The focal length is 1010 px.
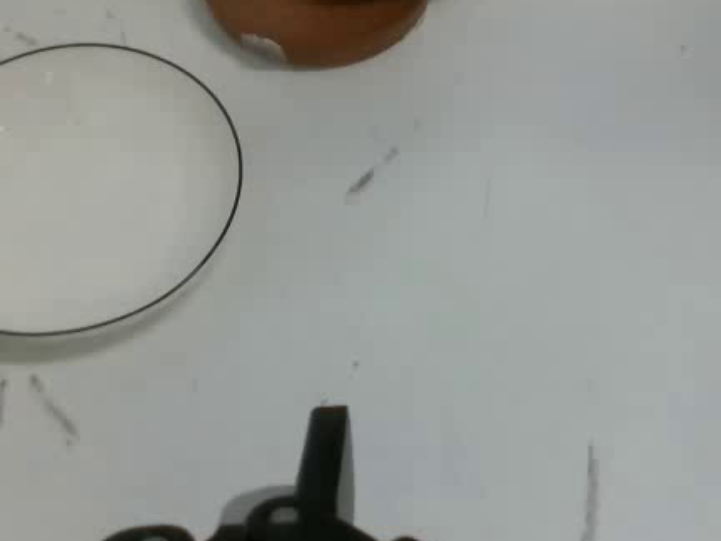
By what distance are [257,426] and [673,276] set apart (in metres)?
0.23

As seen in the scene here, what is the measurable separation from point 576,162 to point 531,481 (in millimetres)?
190

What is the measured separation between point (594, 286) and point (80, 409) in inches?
10.62

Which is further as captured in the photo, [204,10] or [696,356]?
[204,10]

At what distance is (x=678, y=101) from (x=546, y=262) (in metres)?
0.14

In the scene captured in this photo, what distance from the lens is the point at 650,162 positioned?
1.863 feet

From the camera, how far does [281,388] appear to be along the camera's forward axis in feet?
1.66

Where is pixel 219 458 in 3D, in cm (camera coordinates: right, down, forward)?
(-6.8, 9.1, 48.8)

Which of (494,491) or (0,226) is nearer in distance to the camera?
(494,491)

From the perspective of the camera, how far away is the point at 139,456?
1.607 ft

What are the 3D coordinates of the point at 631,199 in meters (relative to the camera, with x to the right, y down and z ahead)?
(0.150, -0.039, 0.555)

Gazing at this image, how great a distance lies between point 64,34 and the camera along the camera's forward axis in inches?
24.55

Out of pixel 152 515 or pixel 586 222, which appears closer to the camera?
pixel 152 515

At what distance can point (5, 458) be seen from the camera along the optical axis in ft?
1.61

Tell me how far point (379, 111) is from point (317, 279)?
0.382 ft

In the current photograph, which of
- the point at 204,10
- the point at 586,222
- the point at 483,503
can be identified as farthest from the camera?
the point at 204,10

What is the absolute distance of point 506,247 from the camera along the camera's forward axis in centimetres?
54.2

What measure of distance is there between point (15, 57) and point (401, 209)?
23.7 centimetres

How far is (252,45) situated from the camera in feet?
1.99

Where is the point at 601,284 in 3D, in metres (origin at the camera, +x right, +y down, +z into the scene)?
(0.128, 0.007, 0.530)

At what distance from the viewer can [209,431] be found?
0.50m

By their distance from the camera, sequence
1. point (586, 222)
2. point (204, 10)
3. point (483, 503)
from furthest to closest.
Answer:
point (204, 10) > point (586, 222) > point (483, 503)

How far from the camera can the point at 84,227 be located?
21.69 inches
